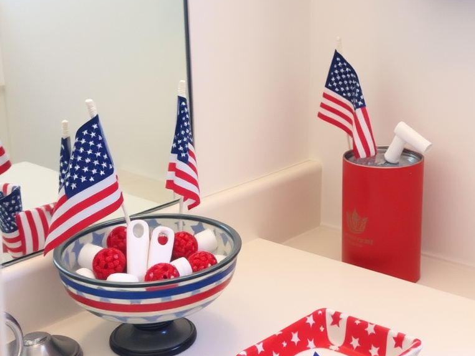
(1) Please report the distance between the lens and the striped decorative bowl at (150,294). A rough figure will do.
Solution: About 0.97 meters from the camera.
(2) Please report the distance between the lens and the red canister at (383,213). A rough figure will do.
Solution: About 1.18 meters from the camera.
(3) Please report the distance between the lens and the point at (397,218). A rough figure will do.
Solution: About 1.18 meters from the camera.
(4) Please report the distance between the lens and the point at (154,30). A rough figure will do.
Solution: About 1.14 meters from the camera.
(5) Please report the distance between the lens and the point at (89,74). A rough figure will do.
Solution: About 1.09 meters from the camera.
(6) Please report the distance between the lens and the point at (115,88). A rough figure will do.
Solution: About 1.11 meters from the camera.
